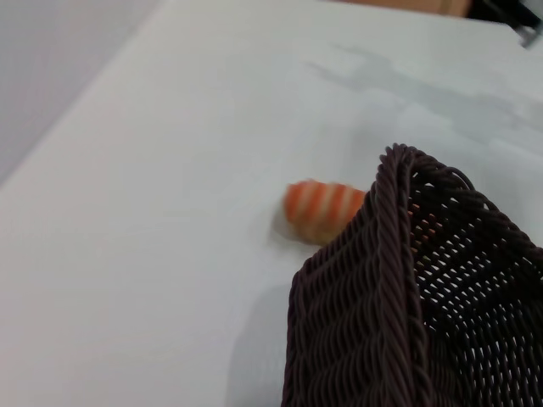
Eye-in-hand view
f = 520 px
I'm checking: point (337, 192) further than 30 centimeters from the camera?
yes
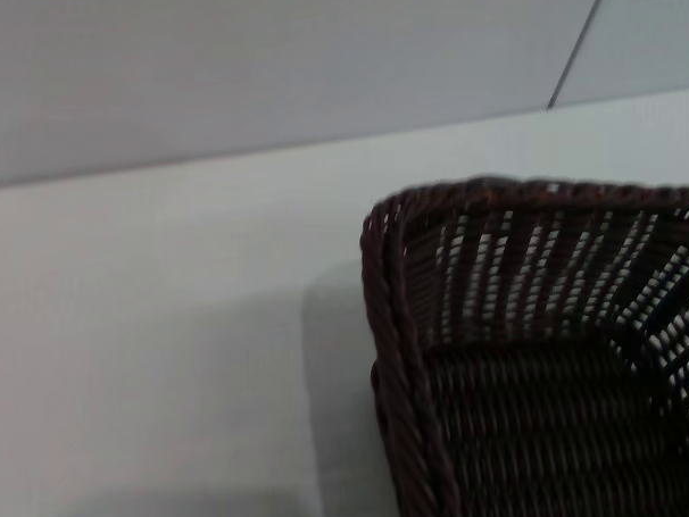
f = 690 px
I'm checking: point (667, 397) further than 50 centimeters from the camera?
no
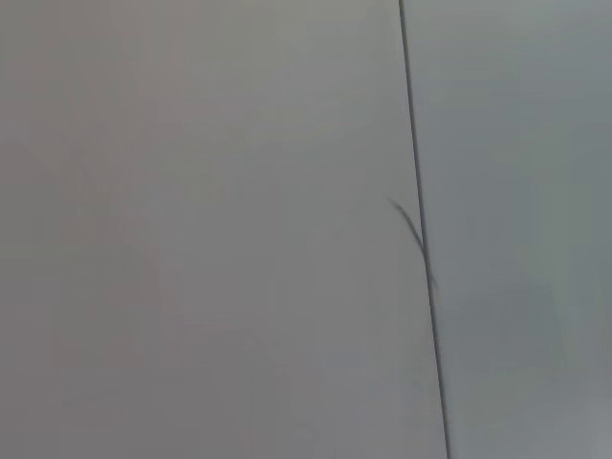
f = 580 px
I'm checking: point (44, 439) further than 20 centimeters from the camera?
yes
